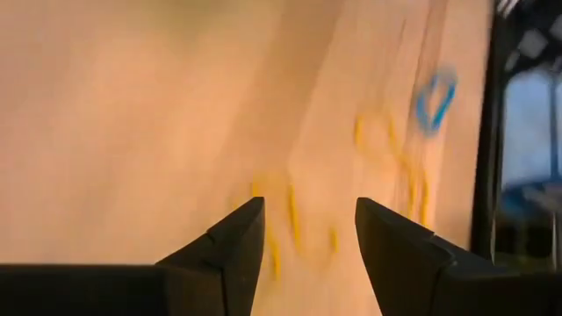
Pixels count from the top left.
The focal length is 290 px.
> Tell me the distance between the camera and the surface at x=137, y=77. In millimeters, please. Leave out the unit.
184
> From this vantage point, how far off is the surface at x=213, y=64? In millimeters, please. Leave out the unit.
206
> Would you say the surface at x=417, y=272 is behind the surface at x=107, y=247, depth-wise, from the camera's view? (Y/N)
N
> What is the distance between the camera and the surface at x=218, y=254? In millimeters, please. Leave out the unit.
63
> For my depth test, please say which of the surface at x=80, y=42 and the surface at x=188, y=34 is the farther object.
surface at x=188, y=34
> How far is the surface at x=417, y=272 from the surface at x=107, y=247? In millimeters, please. Leave out the unit.
160
> How distant is the surface at x=218, y=254 from the surface at x=80, y=42? In millimeters, please. Leave out the unit.
186
